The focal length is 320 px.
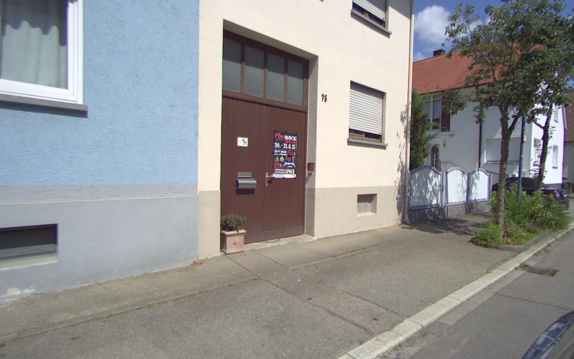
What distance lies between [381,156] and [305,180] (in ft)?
8.04

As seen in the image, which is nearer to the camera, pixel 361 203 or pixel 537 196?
pixel 361 203

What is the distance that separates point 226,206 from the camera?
212 inches

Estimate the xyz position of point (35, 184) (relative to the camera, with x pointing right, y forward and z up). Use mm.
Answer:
(-2674, 3475, -47)

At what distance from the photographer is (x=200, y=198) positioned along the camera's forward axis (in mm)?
4751

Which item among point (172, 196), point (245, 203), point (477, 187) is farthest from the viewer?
point (477, 187)

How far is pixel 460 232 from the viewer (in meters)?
7.80

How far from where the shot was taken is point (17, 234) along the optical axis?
3.48m

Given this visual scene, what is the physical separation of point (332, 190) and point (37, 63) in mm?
5100

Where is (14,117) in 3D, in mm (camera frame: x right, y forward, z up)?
(-2799, 3350, 608)

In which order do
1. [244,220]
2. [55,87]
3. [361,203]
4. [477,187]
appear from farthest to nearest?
[477,187] > [361,203] > [244,220] > [55,87]

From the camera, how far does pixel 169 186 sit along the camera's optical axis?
174 inches

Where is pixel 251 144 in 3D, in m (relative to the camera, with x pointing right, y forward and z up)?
(-0.63, 5.70, 0.59)

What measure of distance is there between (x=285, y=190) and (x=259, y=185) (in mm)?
645

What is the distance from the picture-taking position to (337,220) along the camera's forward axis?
22.6 ft

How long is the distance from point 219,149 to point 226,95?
871 mm

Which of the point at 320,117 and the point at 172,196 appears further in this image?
the point at 320,117

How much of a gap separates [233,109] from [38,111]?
8.66 feet

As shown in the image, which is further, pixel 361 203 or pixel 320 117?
pixel 361 203

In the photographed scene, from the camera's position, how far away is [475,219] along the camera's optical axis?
10129mm

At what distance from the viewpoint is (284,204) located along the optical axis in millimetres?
6300

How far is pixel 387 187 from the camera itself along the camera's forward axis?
26.8 ft

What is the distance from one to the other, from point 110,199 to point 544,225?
9318mm
